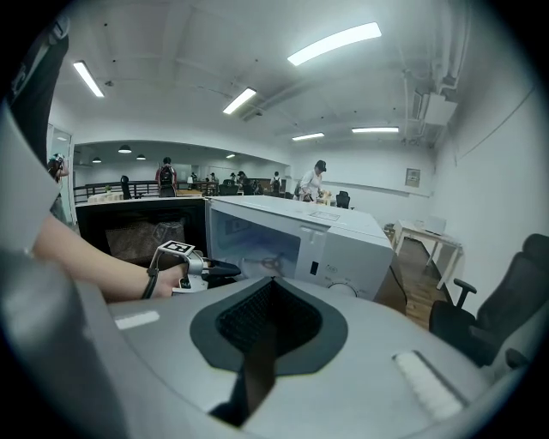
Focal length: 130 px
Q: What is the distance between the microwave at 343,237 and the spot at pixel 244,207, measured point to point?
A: roughly 20.3cm
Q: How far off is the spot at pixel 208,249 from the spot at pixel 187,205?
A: roughly 15.6cm
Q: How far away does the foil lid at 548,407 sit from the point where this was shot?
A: foil lid not found
